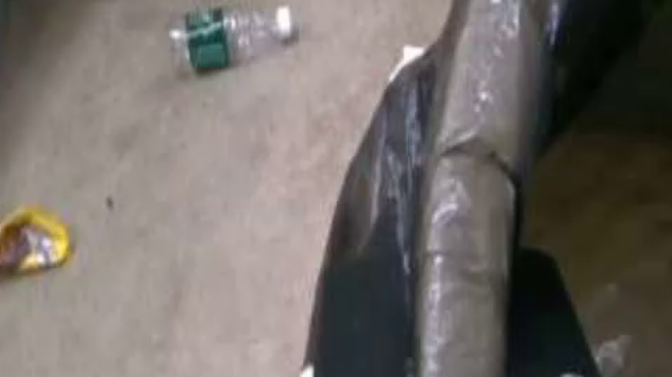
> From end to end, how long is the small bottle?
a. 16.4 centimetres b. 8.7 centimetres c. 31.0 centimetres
a. 16.4 centimetres
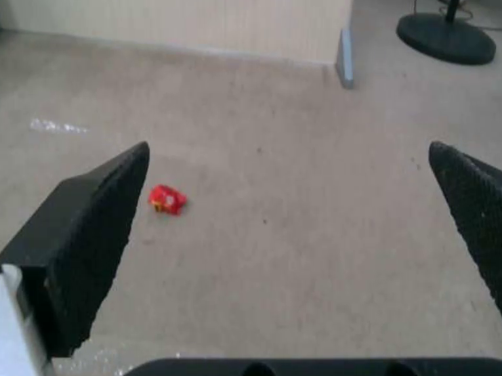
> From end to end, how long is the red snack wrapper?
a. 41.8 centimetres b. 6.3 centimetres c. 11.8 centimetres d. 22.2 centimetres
b. 6.3 centimetres
